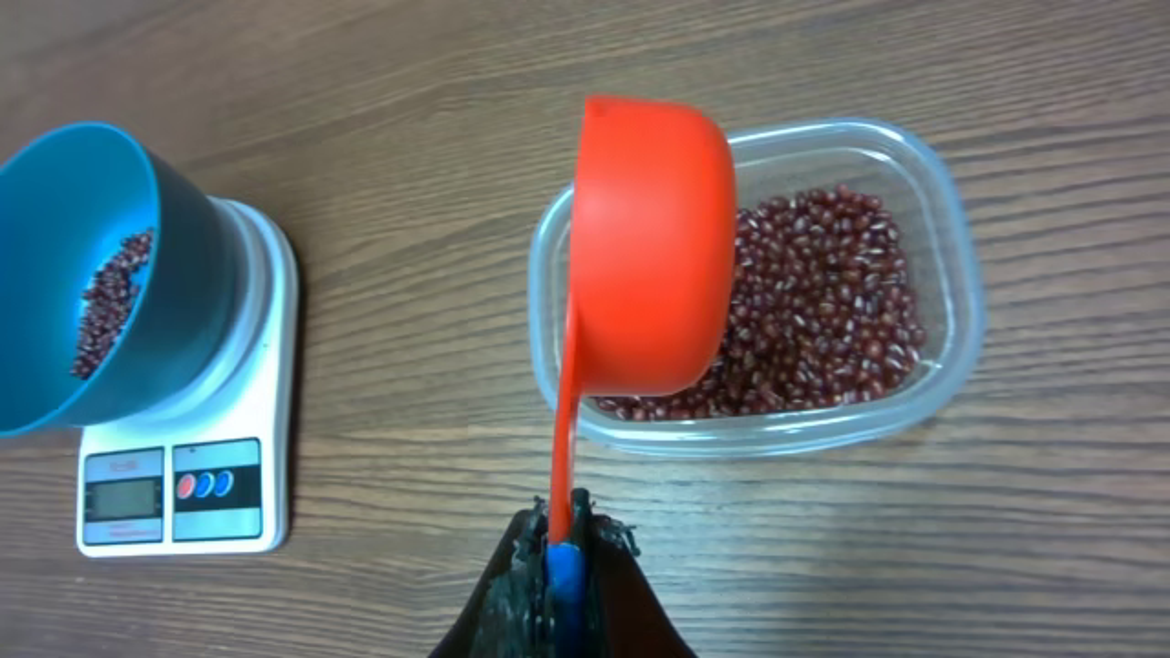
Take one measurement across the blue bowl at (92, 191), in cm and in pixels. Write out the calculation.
Physical span: about 15.2 cm
Edge pixels: (118, 128), (118, 417)
Apparent span = 417 - 128 = 289 px
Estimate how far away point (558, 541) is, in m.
0.08
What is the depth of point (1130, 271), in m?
0.24
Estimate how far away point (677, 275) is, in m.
0.10
